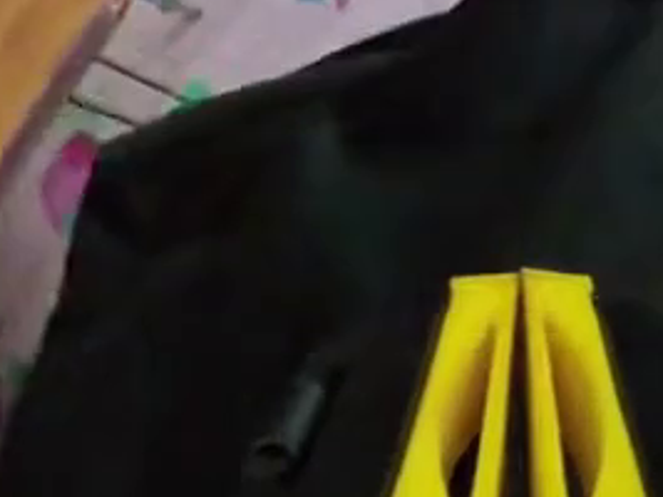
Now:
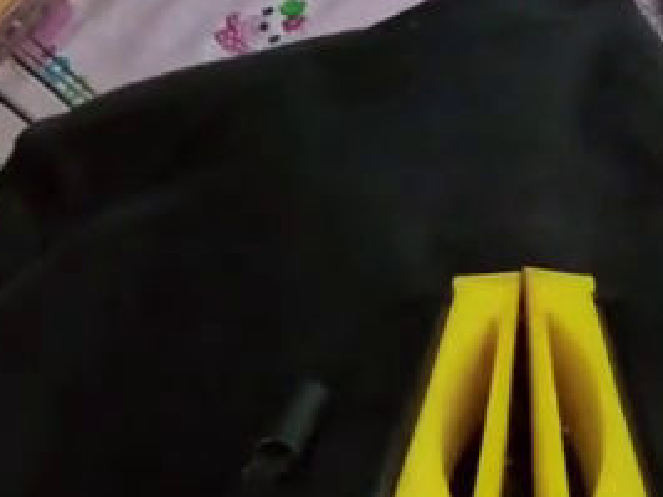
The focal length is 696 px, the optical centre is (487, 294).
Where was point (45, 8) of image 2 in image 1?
[100, 38]
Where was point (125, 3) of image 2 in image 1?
out of view
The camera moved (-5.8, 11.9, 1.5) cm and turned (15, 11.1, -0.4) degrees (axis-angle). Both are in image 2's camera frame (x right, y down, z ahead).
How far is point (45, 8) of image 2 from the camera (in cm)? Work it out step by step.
Match in image 1: (100, 38)
Lens distortion: too large to triangulate
Depth by eye ≈ 39.4 cm
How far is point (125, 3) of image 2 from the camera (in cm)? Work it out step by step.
Match in image 1: out of view, so can't triangulate
Depth by eye ≈ 113.0 cm
